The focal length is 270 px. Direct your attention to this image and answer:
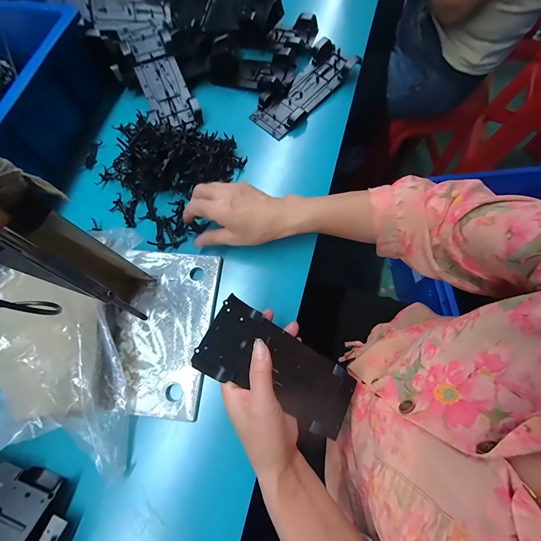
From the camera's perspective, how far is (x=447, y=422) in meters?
0.224

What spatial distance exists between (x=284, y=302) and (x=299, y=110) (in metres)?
0.303

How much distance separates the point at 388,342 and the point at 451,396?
0.142 meters

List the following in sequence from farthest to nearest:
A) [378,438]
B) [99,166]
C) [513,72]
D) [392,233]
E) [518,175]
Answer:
[513,72] > [518,175] > [99,166] > [392,233] > [378,438]

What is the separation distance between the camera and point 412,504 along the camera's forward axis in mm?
218

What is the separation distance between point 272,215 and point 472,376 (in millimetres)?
243

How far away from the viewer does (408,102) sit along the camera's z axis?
72.0 centimetres

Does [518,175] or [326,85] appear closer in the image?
[326,85]

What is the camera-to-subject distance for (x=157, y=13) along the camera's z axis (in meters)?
0.475

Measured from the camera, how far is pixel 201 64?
17.98 inches

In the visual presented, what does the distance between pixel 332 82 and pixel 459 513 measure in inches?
21.28

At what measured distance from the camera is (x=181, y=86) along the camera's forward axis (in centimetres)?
43.9

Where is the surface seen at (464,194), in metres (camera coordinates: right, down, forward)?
(0.207, -0.081, 0.288)

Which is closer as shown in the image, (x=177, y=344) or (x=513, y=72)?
(x=177, y=344)

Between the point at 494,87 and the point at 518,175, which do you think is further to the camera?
the point at 494,87

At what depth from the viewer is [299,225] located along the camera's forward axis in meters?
0.316

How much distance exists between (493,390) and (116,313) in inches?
15.41

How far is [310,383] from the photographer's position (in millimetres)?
306

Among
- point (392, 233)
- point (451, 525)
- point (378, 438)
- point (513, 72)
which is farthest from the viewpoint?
point (513, 72)

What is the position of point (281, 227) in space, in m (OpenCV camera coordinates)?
(0.013, -0.050, 0.316)

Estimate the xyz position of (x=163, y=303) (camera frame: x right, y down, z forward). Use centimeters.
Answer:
(-13.5, 4.2, 34.2)

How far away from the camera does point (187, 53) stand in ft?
1.508

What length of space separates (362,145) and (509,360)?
0.989 metres
